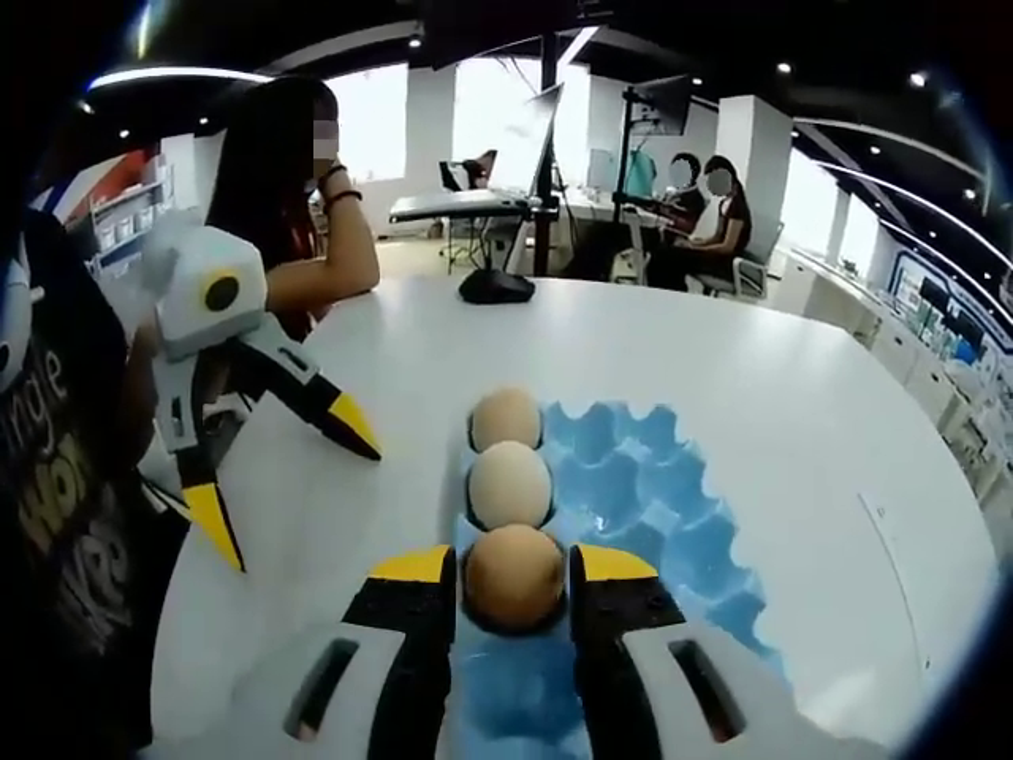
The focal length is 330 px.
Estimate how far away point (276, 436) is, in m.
0.217
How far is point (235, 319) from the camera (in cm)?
14.5
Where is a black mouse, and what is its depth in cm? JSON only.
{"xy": [497, 287], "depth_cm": 42.0}
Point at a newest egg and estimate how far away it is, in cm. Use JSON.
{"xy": [512, 572], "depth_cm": 10.2}
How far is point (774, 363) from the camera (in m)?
0.365
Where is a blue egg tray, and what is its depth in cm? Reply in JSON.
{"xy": [671, 516], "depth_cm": 14.4}
